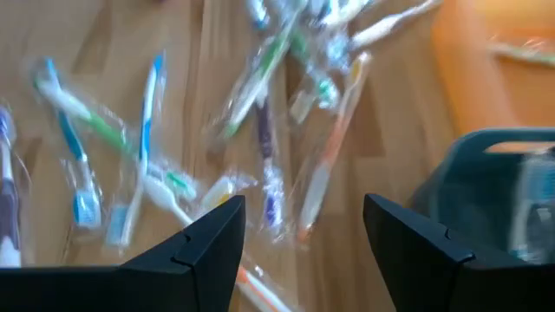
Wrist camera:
* **depth of the surface at (104, 97):** 10.3 in
* **range to the surface at (180, 16):** 12.1 in
* **nearest pick (the surface at (225, 252), the surface at (508, 175)):** the surface at (225, 252)
* **depth of the surface at (401, 83):** 11.2 in
* **the surface at (197, 181) depth from viewpoint:** 9.1 in
* **depth of the surface at (98, 190):** 8.8 in
